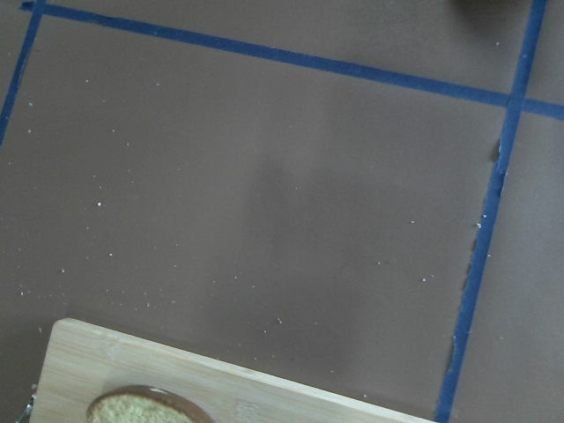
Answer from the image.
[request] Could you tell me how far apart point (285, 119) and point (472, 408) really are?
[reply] 10.0 inches
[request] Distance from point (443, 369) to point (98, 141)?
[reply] 12.8 inches
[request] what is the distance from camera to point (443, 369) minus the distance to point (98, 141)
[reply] -1.9 inches
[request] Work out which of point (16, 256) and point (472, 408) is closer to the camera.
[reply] point (472, 408)
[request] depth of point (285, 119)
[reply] 12.7 inches
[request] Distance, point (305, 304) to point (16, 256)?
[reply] 9.8 inches
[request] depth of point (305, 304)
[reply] 12.3 inches
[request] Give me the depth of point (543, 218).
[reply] 11.6 inches
